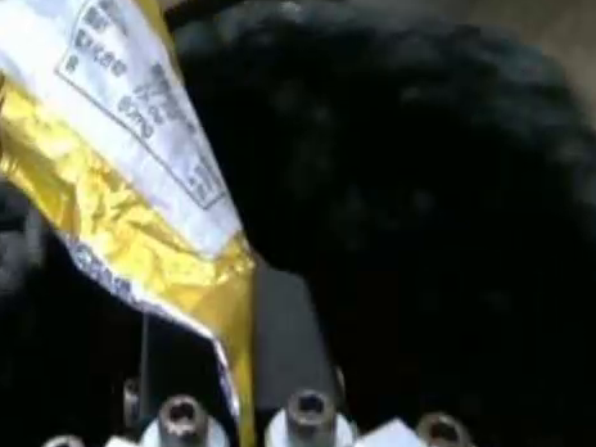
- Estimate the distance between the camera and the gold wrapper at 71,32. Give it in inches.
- 3.3 inches
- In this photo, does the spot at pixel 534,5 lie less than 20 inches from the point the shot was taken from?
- no
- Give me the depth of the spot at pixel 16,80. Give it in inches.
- 3.2 inches
